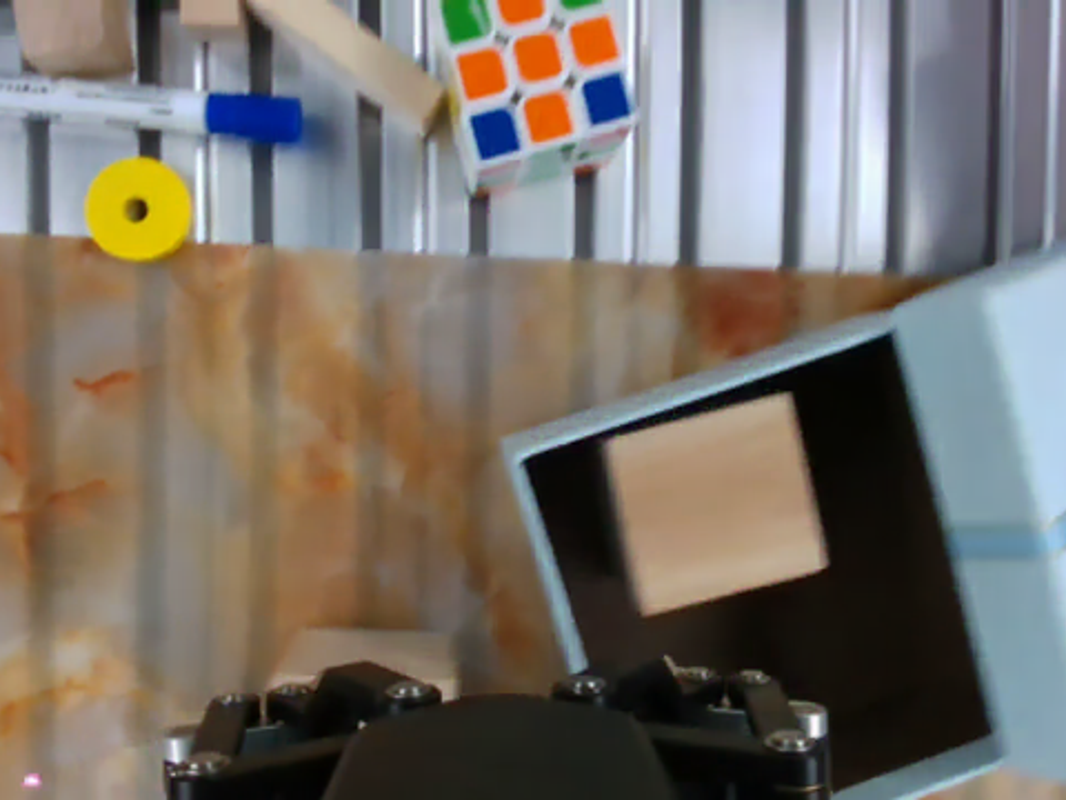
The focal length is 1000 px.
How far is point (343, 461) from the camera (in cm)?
37.4
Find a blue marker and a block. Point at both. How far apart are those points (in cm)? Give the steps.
Blue marker: pixel (256, 118), depth ≈ 35.2 cm
Block: pixel (713, 498), depth ≈ 32.1 cm
Gap in the image plane ≈ 20.2 cm
Depth gap = 35.2 − 32.1 = 3.1 cm
Straight-line distance = √(gap in the image plane² + depth gap²) = √(20.2² + 3.1²) = 20.4 cm
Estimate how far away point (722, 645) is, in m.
0.328
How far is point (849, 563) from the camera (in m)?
0.331
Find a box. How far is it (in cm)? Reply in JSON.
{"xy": [991, 454], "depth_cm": 29.7}
